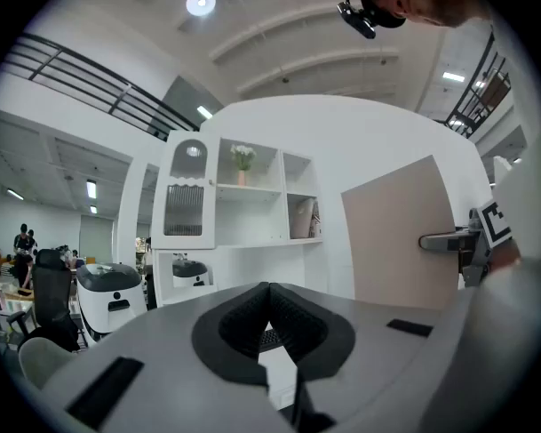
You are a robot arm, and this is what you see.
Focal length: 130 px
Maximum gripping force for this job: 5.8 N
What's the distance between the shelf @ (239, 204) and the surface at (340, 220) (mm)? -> 722
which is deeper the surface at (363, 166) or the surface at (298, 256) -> surface at (298, 256)
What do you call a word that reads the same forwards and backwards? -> It is called a palindrome.
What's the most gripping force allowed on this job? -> 5.8 N
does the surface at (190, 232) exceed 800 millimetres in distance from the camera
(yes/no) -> no
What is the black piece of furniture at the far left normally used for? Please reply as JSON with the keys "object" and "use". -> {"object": "office chair", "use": "sitting on, usually at a desk"}
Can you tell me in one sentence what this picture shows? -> A wide-angle view from a gripper shows a grey surface in front of a white wall unit with a glass-fronted door and a vase of flowers, a brown panel held by another gripper on the right, and an office-like space with a black chair on the left.
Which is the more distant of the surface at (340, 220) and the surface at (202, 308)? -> surface at (340, 220)
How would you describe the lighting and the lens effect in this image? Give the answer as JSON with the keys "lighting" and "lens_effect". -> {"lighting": "bright indoor lighting from ceiling lamps", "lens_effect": "strong fisheye distortion with dark corners"}
